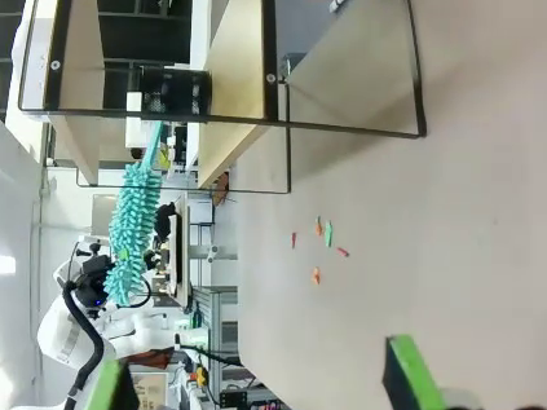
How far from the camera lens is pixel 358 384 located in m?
0.543

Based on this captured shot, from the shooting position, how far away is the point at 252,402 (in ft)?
7.782

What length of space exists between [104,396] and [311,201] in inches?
24.36

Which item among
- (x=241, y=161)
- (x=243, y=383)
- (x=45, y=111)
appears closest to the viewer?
(x=45, y=111)

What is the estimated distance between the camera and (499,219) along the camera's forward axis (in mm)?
332

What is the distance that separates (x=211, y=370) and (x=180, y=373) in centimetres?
85.2

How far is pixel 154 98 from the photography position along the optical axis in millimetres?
640

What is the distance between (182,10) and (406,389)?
7.124 metres

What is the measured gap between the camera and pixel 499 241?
1.089 ft

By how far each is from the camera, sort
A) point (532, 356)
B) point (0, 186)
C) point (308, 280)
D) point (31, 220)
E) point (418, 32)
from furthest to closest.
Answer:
point (31, 220), point (0, 186), point (308, 280), point (418, 32), point (532, 356)

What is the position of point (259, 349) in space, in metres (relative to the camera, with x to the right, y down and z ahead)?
(-0.029, 0.315, 0.982)

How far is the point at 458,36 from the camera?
14.74 inches

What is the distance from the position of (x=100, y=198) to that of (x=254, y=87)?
6.092m

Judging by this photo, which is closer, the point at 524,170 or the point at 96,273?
the point at 524,170

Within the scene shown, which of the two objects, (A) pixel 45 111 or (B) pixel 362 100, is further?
(B) pixel 362 100

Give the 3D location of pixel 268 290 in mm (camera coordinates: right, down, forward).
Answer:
(-9, 171, 923)

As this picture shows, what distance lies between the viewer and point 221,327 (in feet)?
7.795

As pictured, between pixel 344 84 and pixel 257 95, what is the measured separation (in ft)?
0.809

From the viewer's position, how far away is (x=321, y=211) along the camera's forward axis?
0.676 m

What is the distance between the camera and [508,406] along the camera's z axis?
30.3 cm

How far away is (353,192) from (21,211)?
533.6cm

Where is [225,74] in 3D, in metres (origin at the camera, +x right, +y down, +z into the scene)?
(-0.056, -0.155, 0.537)

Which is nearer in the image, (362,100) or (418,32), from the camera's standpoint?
(418,32)
